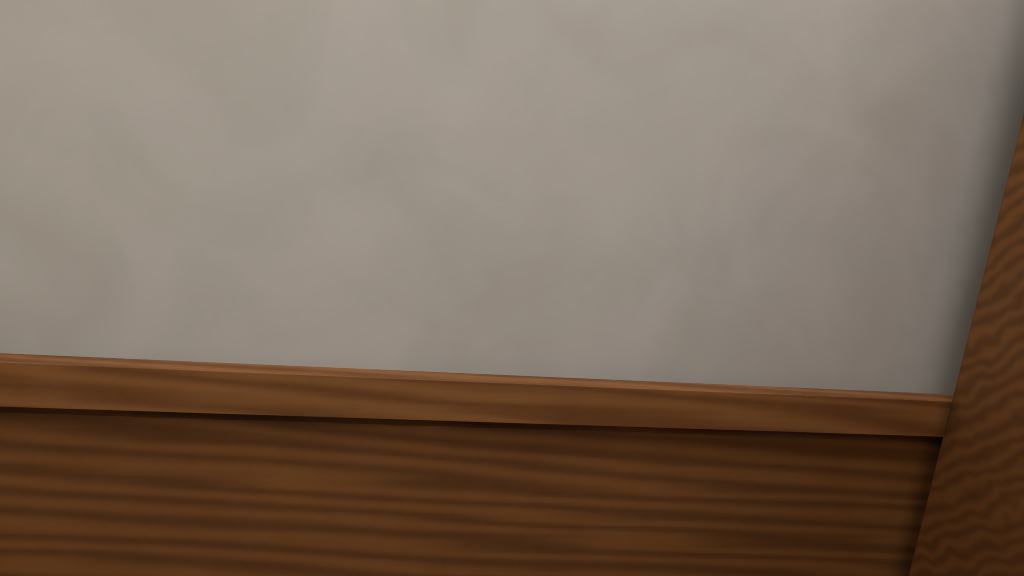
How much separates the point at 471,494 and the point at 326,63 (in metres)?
0.958

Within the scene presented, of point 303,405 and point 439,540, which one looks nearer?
point 303,405

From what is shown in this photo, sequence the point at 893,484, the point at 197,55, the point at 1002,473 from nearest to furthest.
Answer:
the point at 197,55, the point at 1002,473, the point at 893,484

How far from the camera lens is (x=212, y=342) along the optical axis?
1.248 meters

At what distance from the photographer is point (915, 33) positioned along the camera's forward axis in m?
1.300

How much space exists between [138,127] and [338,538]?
0.942 metres

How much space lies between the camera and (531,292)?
4.304ft

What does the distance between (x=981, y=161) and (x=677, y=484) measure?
3.409 feet

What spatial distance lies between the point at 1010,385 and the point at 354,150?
1455mm

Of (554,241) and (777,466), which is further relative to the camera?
(777,466)

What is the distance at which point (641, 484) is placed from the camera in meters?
1.366

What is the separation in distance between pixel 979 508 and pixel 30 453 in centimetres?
199.6

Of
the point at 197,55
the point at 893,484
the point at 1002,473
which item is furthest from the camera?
the point at 893,484

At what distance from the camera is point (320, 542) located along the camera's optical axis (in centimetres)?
129.6

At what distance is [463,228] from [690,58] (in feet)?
1.973

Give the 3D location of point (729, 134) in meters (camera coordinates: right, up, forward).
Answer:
(0.477, 0.337, 1.294)

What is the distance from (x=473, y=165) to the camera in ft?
4.068

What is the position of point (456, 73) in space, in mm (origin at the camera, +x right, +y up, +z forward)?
(-113, 436, 1198)

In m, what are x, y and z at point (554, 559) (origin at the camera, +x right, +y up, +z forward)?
(0.099, -0.634, 1.378)

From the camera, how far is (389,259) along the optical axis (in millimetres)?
1258

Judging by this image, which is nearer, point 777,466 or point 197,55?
point 197,55

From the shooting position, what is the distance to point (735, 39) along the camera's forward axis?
1254mm

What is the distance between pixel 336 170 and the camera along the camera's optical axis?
3.963 ft
